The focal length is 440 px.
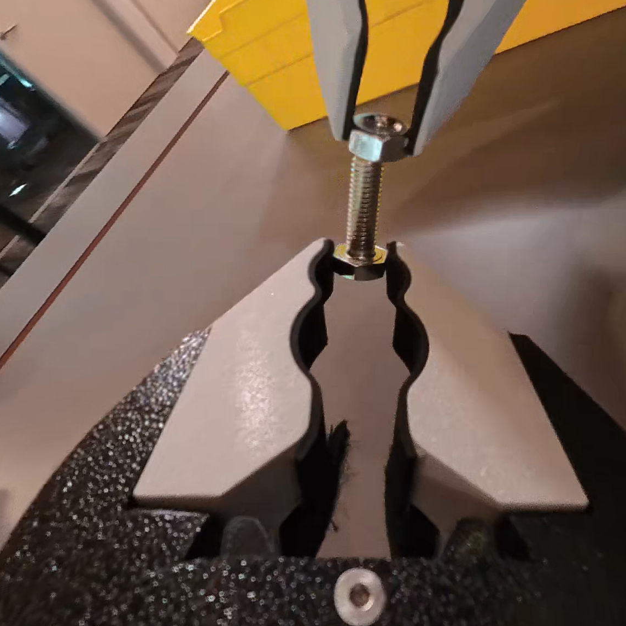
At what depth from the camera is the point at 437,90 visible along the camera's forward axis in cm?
10.7

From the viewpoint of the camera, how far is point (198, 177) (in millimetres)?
436

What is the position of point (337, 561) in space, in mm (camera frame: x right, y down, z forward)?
(3, 30, 54)

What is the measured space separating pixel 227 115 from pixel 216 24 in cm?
16.6

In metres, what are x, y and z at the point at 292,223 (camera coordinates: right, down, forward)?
(-0.012, -0.062, 0.299)

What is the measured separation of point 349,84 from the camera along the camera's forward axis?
0.111m

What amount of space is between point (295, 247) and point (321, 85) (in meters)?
0.166

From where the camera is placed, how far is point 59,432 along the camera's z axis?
0.314m

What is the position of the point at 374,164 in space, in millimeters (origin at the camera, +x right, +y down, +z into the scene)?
(18, -43, 122)

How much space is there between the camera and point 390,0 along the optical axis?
0.259m

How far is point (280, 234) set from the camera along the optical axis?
0.300 m

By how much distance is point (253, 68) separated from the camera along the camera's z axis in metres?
0.330

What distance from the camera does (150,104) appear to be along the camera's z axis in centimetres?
375.7

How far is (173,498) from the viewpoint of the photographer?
67 millimetres
